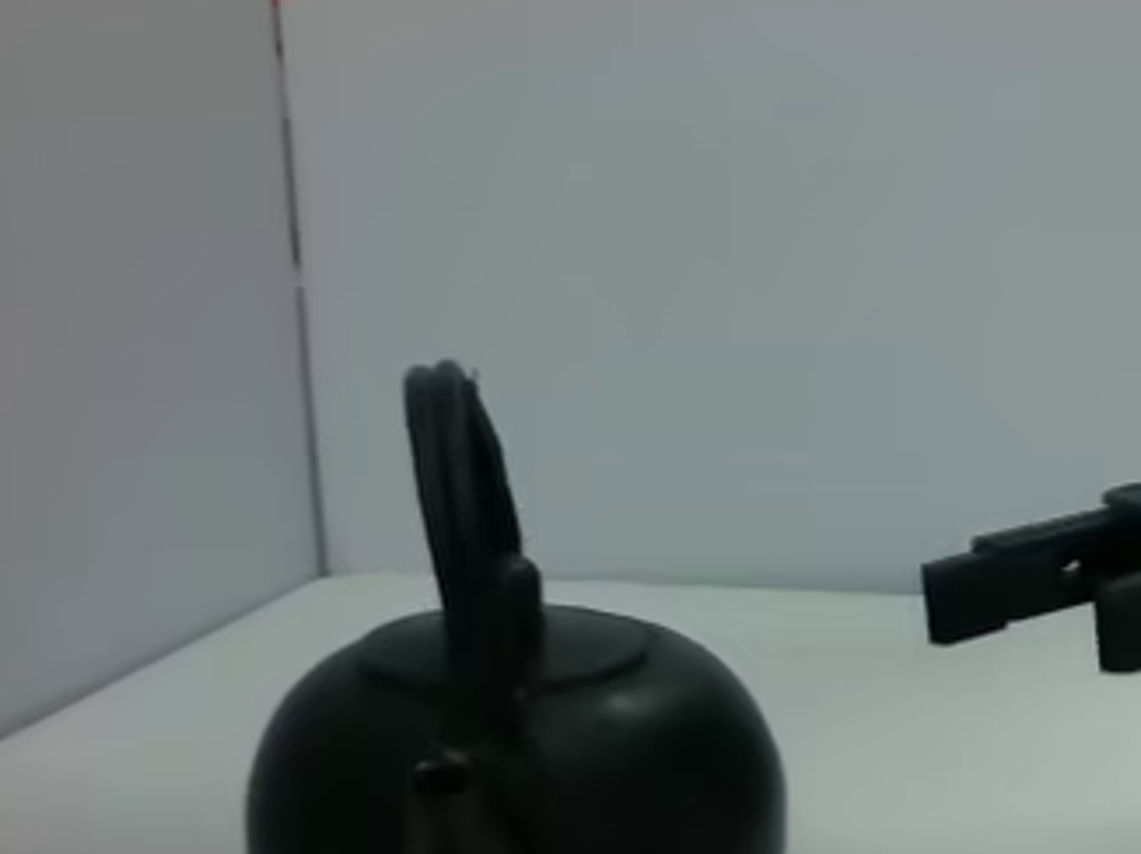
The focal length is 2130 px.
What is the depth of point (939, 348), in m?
0.86
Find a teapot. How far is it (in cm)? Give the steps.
Position in the image: (519, 803)
Edges: (329, 659), (780, 840)
Span in the image = √((780 - 329)² + (840 - 659)²) = 486 px
Physical span ≈ 11.7 cm
Distance from the camera = focal length · physical span / span in the image = 2130 · 11.7 / 486 = 51.3 cm
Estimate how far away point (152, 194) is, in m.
0.82
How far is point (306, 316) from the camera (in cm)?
94.1
